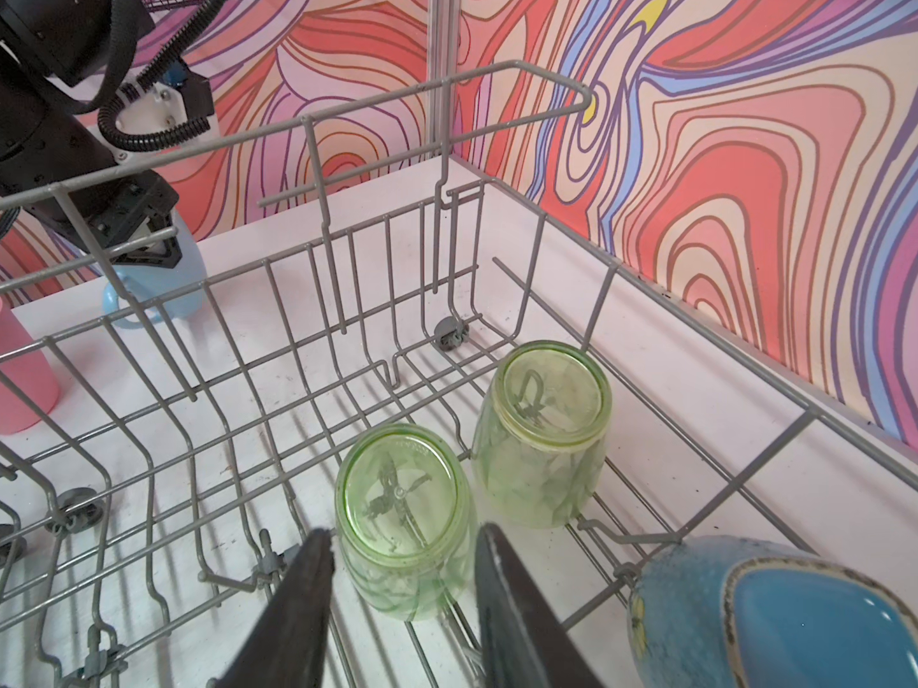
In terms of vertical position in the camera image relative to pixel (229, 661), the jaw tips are further up.
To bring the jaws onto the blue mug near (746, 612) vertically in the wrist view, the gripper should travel 0.050 metres down.
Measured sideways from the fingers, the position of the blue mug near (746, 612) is 0.109 metres right.
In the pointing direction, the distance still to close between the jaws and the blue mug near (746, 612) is 0.014 metres.
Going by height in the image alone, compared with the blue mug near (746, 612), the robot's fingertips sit higher.
